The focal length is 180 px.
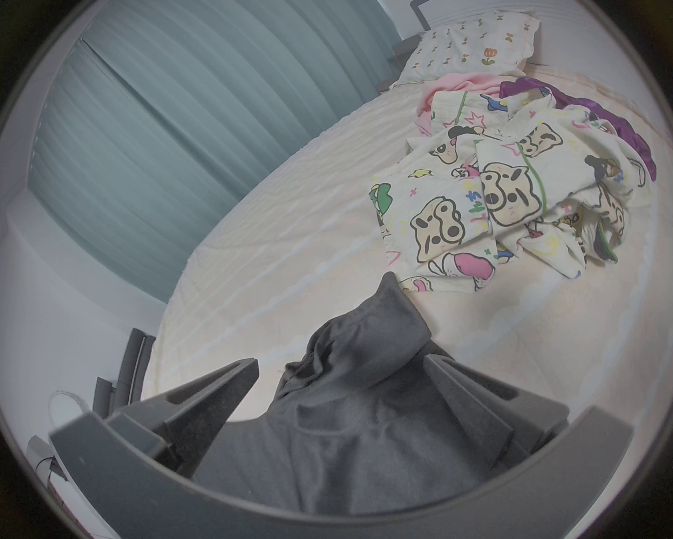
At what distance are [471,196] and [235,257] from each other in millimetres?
493

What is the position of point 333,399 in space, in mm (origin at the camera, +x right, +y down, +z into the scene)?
(-2, 102, 125)

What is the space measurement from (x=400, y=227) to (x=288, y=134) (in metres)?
1.27

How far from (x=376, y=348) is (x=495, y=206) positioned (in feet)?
0.42

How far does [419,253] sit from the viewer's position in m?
0.12

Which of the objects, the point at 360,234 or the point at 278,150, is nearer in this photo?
the point at 360,234

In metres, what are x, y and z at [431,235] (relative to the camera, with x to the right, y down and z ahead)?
(0.067, -0.024, 0.117)

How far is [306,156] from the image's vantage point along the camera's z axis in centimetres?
63.9

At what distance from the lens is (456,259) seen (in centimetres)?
11.0

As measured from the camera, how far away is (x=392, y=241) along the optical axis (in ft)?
0.60

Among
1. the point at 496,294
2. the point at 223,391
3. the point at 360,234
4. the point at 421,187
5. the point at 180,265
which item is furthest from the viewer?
the point at 180,265

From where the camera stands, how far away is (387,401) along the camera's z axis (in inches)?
4.11

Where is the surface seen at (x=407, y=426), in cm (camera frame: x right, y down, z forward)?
(4.8, 10.3, 9.2)

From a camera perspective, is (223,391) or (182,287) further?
(182,287)

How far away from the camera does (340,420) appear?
11.2 centimetres

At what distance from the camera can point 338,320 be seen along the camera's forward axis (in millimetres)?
169

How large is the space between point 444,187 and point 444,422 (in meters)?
0.16

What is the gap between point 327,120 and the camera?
100.2 centimetres

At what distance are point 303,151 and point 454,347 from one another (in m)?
0.89

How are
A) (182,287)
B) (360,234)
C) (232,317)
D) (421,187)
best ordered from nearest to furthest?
(421,187)
(360,234)
(232,317)
(182,287)

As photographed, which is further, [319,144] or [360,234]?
[319,144]

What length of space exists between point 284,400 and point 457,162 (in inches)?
10.66

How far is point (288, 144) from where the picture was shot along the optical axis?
1057 millimetres
